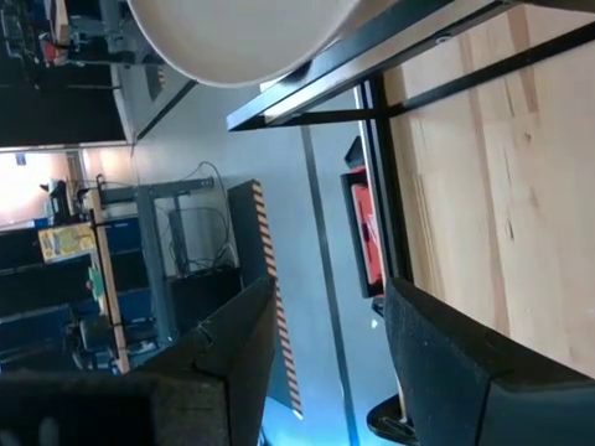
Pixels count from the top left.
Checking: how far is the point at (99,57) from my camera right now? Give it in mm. Its depth is about 3395 millimetres.
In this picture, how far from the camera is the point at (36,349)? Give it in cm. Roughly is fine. 373 centimetres or so.
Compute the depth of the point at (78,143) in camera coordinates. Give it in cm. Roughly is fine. 459 centimetres, roughly.
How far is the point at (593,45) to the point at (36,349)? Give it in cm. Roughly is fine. Close to 456 centimetres.
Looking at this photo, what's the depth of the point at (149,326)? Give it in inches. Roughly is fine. Around 115 inches.
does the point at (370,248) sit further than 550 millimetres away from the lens yes
